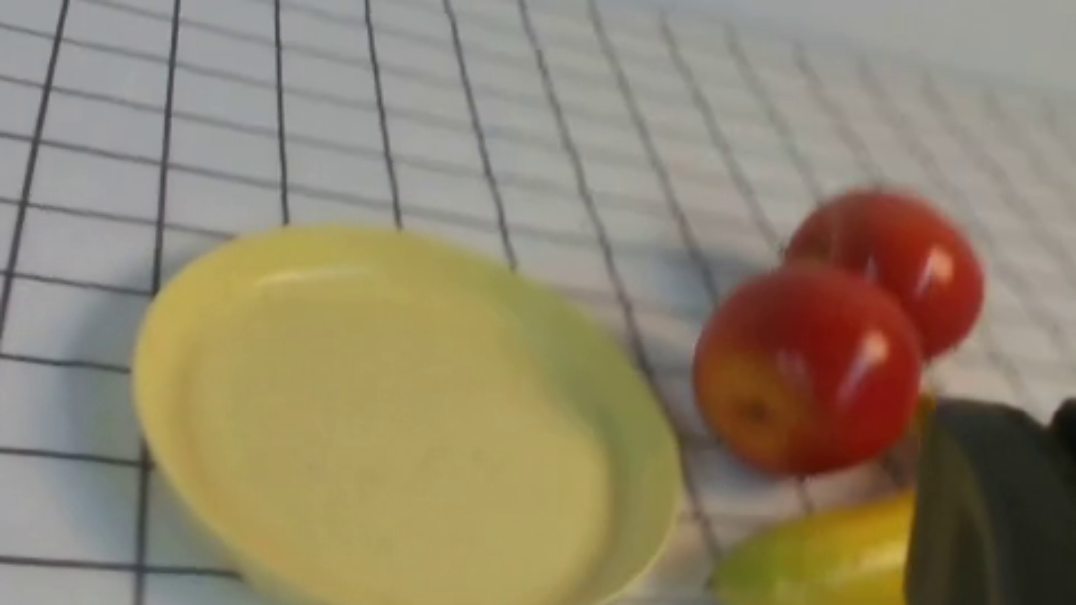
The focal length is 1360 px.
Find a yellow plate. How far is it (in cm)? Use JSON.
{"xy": [413, 443], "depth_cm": 44.0}
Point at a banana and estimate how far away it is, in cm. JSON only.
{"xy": [824, 567], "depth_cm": 41.3}
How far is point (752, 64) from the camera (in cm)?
73.1
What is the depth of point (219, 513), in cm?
39.5
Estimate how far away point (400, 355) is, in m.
0.470
